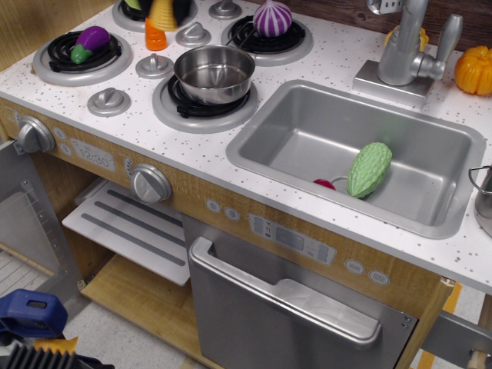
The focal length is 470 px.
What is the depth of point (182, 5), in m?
0.518
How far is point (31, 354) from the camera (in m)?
0.266
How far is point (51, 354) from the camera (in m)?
0.266
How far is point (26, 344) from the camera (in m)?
0.271
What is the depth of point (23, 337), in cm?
27.4
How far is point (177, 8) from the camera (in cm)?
52.3
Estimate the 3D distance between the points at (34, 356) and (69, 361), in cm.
2.1
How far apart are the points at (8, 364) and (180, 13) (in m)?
0.419
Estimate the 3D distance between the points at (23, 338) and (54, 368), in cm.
7.4
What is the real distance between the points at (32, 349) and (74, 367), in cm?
7.0
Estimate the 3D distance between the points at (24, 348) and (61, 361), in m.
0.025
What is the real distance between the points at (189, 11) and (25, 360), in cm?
42.0
